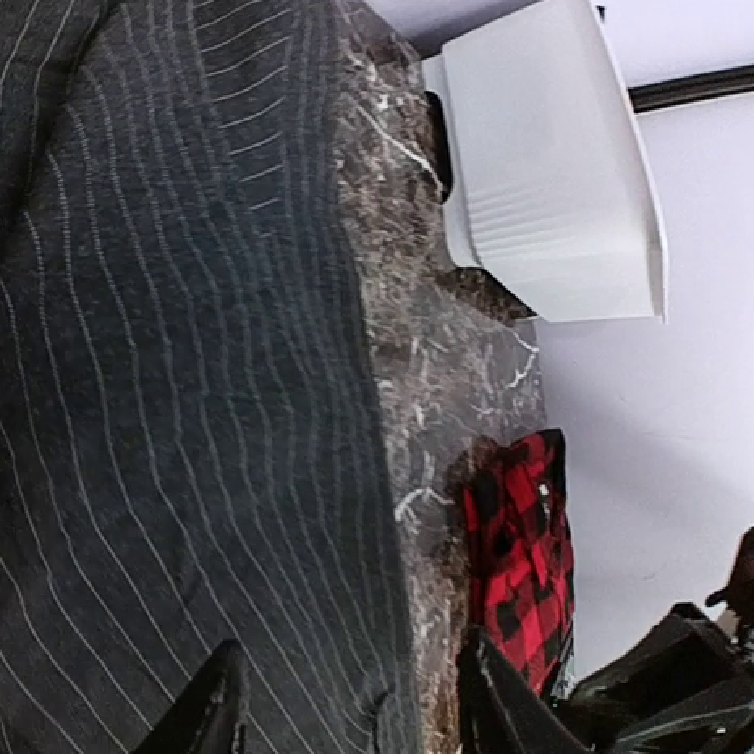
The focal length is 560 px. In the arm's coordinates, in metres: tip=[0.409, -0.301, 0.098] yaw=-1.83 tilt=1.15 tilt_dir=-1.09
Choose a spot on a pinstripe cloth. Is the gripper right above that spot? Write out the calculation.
Pinstripe cloth: at (114, 455)
Going straight down, the gripper lands at: (108, 607)
Error right in the picture ≈ 0.001 m
Error up in the picture ≈ 0.042 m
Picture right, in the arm's axes = (cos(yaw), sin(yaw)) = (cos(-1.83), sin(-1.83)) = (-0.256, -0.967)
Picture up, in the arm's axes = (-sin(yaw), cos(yaw)) = (0.967, -0.256)
Move = error right × picture right + error up × picture up = 0.001 × (-0.256, -0.967) + 0.042 × (0.967, -0.256) = (0.040, -0.012) m
New position = tip + move = (0.409, -0.301) + (0.040, -0.012) = (0.449, -0.313) m
Distance to move = √(0.040² + (-0.012)²) = 0.042 m
Lined up (within 0.02 m)? 0.042 ≥ 0.02, so no
